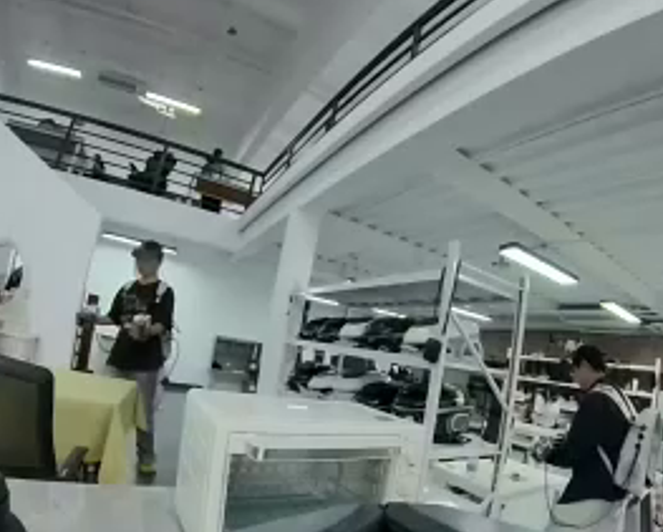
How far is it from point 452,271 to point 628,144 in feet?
4.80

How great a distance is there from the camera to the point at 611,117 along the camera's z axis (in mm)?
1721

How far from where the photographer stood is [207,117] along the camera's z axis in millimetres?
7113

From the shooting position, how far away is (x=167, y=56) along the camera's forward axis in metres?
5.84

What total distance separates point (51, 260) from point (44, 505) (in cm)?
348.1

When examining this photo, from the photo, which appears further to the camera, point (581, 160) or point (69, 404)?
point (581, 160)

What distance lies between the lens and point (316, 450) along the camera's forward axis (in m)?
0.52

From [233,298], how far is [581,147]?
4.80 metres

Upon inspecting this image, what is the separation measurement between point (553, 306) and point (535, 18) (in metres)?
4.57

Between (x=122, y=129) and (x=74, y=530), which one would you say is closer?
(x=74, y=530)

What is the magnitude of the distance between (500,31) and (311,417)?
1782 mm

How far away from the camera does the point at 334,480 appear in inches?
30.99

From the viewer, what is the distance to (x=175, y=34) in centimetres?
542.0

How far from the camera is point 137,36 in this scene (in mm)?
5454

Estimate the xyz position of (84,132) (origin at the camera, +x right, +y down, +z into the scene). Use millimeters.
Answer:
(-3312, -1851, 4713)

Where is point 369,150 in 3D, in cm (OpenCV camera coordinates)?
(23.4, -75.5, 244.3)

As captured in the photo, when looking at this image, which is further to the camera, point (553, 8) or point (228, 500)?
point (553, 8)

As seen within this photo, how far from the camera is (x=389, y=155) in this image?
2303mm

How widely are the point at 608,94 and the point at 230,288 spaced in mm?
5098

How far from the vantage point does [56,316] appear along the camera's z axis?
3.24 meters

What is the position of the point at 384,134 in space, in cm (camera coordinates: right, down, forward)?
(31.3, -81.5, 231.1)

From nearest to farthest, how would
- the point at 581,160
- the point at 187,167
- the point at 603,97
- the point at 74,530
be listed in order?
the point at 74,530, the point at 603,97, the point at 581,160, the point at 187,167

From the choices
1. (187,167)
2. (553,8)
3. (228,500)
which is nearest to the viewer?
(228,500)
